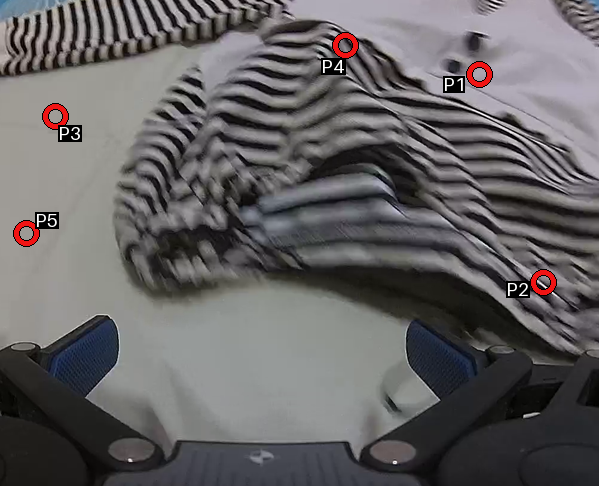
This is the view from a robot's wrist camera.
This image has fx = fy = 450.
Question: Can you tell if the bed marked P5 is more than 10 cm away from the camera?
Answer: yep

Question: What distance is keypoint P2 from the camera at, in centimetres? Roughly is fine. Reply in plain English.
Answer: Keypoint P2 sits about 25 cm away.

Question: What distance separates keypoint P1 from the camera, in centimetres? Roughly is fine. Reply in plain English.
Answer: I'd say 39 cm.

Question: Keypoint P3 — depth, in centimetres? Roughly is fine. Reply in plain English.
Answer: It's roughly 35 cm from the lens.

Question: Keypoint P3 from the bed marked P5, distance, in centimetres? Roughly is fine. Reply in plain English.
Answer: 13 cm

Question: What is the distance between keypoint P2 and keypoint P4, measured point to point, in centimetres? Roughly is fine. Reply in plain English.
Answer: Roughly 24 cm.

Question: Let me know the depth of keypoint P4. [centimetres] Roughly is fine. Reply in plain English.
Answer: Roughly 34 cm.

